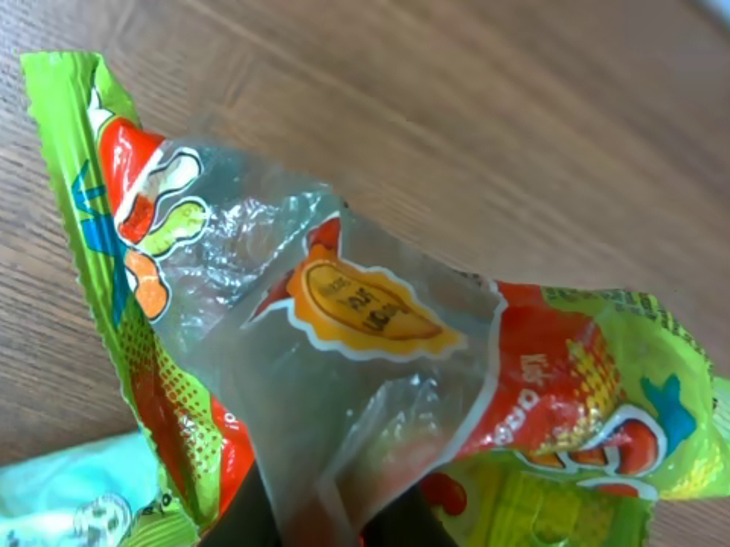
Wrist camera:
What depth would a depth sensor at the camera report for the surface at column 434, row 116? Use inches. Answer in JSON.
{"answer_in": 7.2}
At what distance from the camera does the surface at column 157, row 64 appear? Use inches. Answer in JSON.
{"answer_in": 6.0}
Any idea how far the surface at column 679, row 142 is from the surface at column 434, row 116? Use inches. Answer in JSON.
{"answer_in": 4.4}
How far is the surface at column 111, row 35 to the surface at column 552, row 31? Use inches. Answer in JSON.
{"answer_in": 6.2}
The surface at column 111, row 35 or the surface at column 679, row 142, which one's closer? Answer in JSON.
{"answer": "surface at column 111, row 35"}
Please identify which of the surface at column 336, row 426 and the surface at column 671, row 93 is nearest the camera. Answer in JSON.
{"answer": "surface at column 336, row 426"}
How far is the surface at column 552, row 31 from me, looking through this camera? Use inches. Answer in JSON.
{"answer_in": 7.5}
